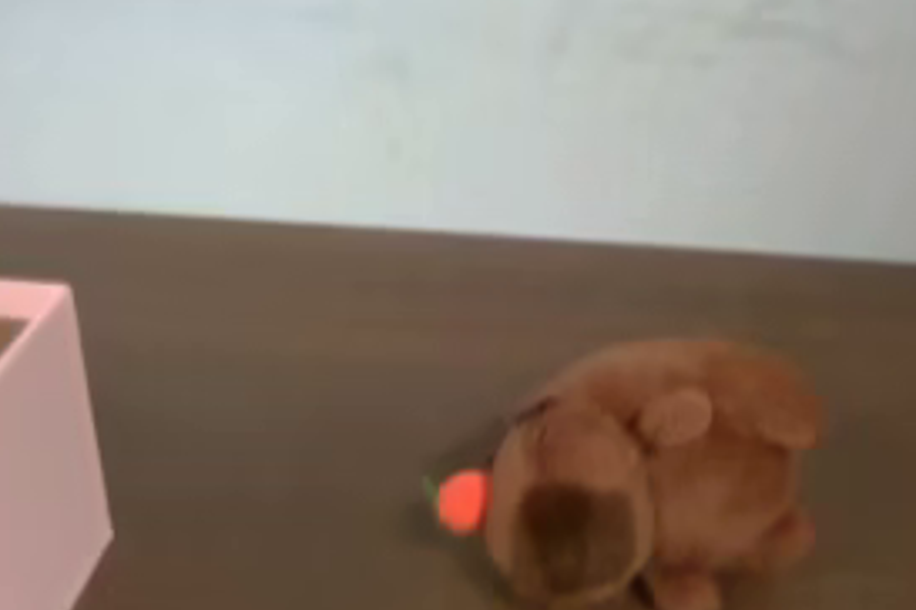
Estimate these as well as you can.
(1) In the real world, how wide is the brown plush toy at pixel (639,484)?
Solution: 10.1 cm
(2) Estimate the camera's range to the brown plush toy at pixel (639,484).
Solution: 35.1 cm
